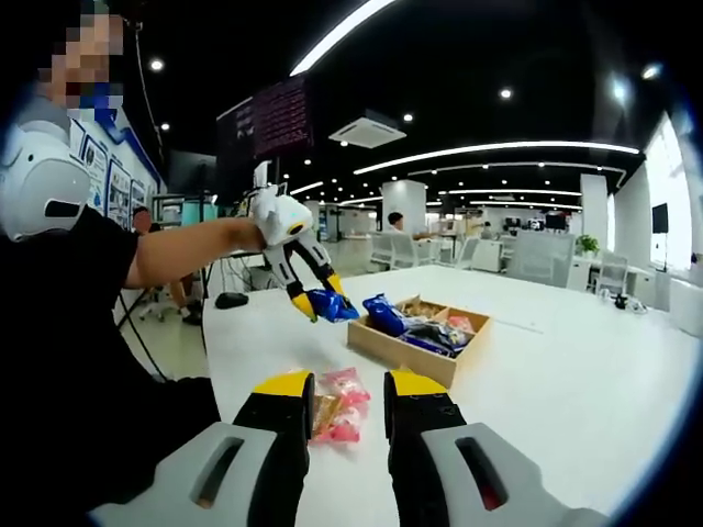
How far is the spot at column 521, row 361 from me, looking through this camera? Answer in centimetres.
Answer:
The distance from the camera to the spot at column 521, row 361 is 28.9 cm.
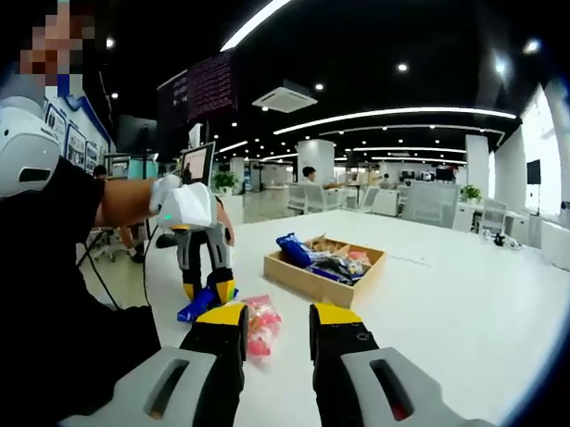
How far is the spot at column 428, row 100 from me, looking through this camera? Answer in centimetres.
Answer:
The distance from the camera to the spot at column 428, row 100 is 258.8 cm.
